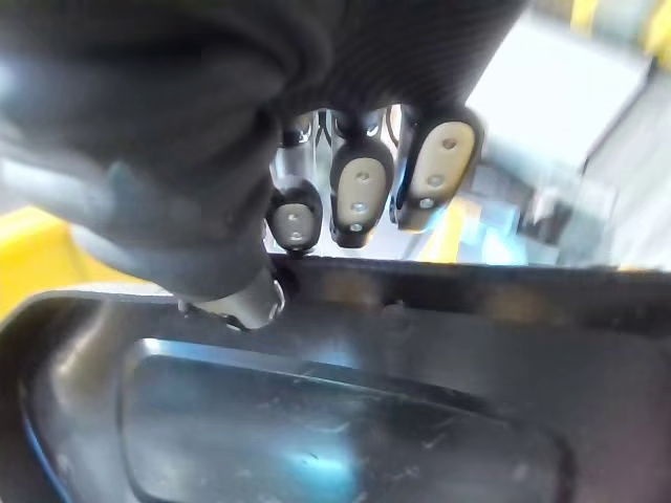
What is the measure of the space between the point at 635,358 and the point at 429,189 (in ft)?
0.245

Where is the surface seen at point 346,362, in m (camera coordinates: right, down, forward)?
(0.008, 0.035, 0.111)

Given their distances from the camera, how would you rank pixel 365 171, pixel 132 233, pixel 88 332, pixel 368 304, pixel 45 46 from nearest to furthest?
pixel 45 46, pixel 132 233, pixel 365 171, pixel 368 304, pixel 88 332

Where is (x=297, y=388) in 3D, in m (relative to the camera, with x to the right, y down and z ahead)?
(-0.009, 0.046, 0.115)

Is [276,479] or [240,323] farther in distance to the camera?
[276,479]

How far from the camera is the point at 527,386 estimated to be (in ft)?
0.318

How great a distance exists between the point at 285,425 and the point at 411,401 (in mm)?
46

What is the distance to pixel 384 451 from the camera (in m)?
0.106

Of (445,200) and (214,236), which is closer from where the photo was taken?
(214,236)

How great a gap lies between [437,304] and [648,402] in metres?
0.061

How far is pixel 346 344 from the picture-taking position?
0.111m

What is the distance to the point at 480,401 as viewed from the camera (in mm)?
99

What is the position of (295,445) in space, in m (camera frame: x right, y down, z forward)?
(-0.010, 0.066, 0.115)

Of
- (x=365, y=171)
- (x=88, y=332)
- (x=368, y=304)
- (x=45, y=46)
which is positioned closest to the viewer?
(x=45, y=46)

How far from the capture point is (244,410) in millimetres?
122

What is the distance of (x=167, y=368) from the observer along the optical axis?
0.136m

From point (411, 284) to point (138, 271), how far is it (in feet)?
0.251

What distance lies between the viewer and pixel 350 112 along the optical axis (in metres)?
0.063

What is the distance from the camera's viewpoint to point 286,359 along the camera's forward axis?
0.118 meters

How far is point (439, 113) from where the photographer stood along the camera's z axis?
0.066 meters

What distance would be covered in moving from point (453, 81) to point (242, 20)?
38 mm

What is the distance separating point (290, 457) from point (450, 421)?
5.8 centimetres

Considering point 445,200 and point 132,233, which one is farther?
point 445,200
